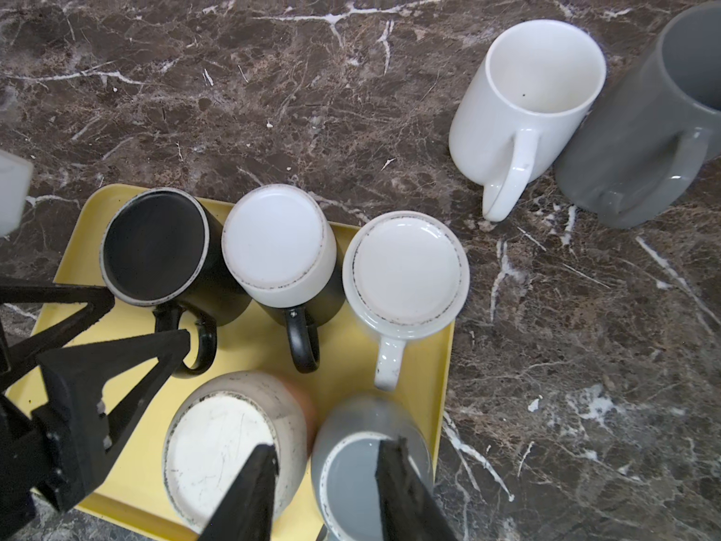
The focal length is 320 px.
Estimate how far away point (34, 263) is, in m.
0.336
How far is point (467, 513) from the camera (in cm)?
23.9
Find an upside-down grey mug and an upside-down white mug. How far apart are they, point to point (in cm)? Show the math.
Upside-down grey mug: at (363, 454), depth ≈ 16.2 cm
Upside-down white mug: at (406, 270), depth ≈ 20.3 cm
Offset in the image plane ≈ 9.5 cm
Depth offset = 20.3 - 16.2 = 4.1 cm
Distance = sqrt(offset in the image plane^2 + depth offset^2) = sqrt(9.5^2 + 4.1^2) = 10.3 cm
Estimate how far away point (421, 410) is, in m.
0.256
